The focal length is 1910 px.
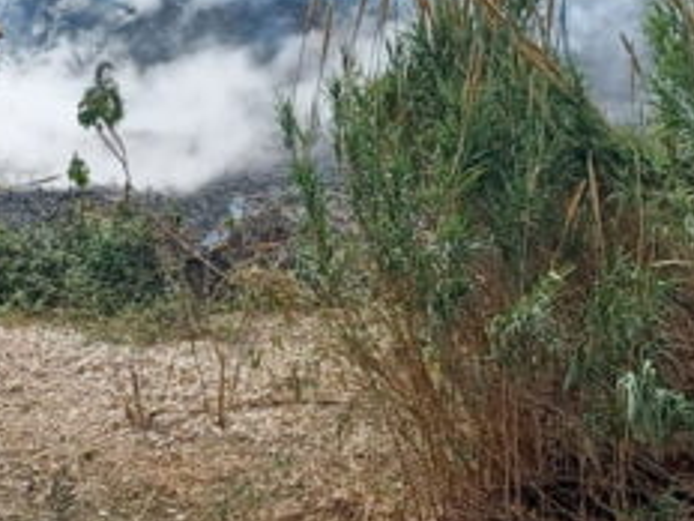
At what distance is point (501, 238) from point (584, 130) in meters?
0.39

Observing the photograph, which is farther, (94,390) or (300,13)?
(300,13)

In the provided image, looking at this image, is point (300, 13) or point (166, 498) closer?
point (166, 498)

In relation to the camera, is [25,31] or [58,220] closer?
[58,220]

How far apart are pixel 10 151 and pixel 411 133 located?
9581 mm

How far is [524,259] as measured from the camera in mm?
5215

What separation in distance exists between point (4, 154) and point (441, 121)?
953cm

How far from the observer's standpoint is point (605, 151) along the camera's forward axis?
5269 millimetres

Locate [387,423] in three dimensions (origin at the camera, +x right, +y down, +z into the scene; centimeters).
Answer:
(12, 49, 578)

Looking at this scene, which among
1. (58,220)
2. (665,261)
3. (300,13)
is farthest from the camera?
(300,13)

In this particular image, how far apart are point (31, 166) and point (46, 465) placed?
24.1 feet

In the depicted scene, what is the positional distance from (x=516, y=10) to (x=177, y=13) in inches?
546

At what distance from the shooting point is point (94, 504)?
6.40 meters

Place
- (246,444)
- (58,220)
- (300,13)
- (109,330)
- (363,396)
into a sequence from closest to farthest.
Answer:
(363,396) → (246,444) → (109,330) → (58,220) → (300,13)

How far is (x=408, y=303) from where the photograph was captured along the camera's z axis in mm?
5356

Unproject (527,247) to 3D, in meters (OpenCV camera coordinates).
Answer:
(0.50, -0.04, 5.23)

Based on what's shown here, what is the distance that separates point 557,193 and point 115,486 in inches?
85.8

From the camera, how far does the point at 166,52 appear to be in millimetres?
18039

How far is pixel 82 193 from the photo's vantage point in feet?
37.2

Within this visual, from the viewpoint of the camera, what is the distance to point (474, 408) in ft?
17.7

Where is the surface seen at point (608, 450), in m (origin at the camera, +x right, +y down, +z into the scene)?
(0.74, 0.53, 5.33)

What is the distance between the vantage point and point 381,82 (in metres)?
5.49

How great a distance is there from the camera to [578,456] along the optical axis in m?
5.36
